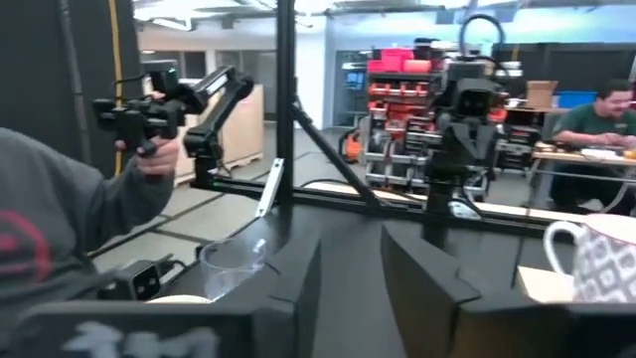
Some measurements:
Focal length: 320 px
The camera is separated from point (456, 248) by 56.0 cm.
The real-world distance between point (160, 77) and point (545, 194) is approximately 244.8 cm.
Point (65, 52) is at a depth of 117.2 cm.
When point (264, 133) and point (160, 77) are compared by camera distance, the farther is point (264, 133).
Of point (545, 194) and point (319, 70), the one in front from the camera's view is point (545, 194).
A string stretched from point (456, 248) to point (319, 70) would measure 444.9 cm.
